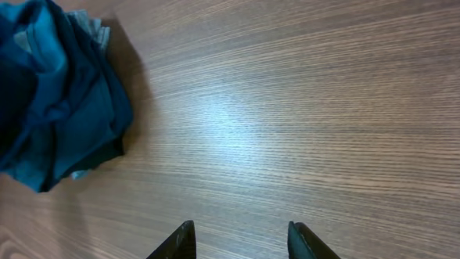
Sideways distance, fingertips to the cloth at pixel x=75, y=120?
Answer:
0.251 m left
Tell me the along-axis distance from the gripper's tips to the cloth at pixel x=75, y=120.
Answer:
0.269 m
